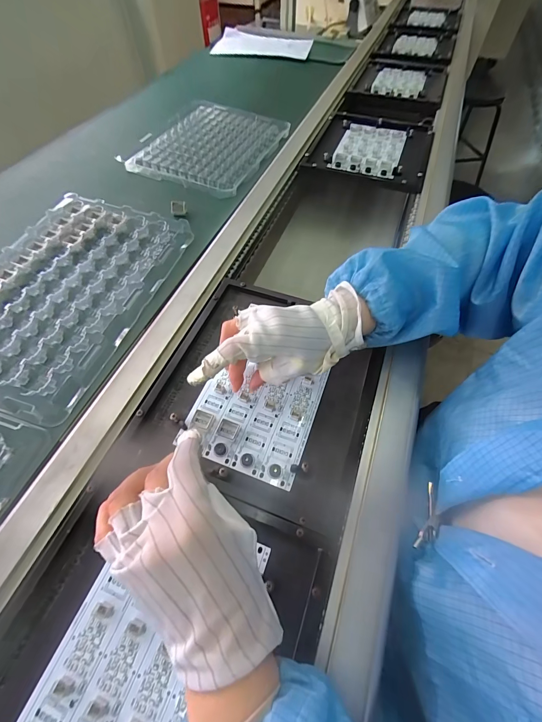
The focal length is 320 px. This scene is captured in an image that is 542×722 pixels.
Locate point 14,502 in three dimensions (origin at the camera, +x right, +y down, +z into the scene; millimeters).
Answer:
(-238, 131, 292)

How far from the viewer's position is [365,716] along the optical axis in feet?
0.709

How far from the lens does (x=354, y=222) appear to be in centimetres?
74.2

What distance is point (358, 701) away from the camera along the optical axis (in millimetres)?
222

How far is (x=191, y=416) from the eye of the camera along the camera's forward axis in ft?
1.123

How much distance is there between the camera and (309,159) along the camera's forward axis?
24.26 inches

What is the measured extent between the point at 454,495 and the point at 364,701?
15.7 centimetres

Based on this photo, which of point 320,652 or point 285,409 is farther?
point 285,409

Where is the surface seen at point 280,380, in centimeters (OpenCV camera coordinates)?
(0.9, 2.0, 31.7)

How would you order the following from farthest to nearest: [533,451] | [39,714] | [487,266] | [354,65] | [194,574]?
[354,65] > [487,266] > [39,714] > [533,451] > [194,574]

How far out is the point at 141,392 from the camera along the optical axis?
0.350 m

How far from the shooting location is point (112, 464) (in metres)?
0.310

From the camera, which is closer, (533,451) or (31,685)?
(533,451)

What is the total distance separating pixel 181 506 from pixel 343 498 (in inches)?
6.67

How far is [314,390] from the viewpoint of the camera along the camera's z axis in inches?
14.36

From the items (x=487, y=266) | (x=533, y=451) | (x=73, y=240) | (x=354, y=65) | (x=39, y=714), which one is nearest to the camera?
(x=533, y=451)

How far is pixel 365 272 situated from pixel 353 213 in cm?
48.5

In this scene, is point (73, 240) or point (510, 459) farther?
point (73, 240)

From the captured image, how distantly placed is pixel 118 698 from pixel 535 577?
29.2 centimetres

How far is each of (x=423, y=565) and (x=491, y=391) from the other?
162 mm

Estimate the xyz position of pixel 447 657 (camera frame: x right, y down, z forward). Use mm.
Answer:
(121, 204, 217)

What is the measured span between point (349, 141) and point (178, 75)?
790 millimetres

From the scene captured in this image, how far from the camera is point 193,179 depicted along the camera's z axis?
1.856 feet
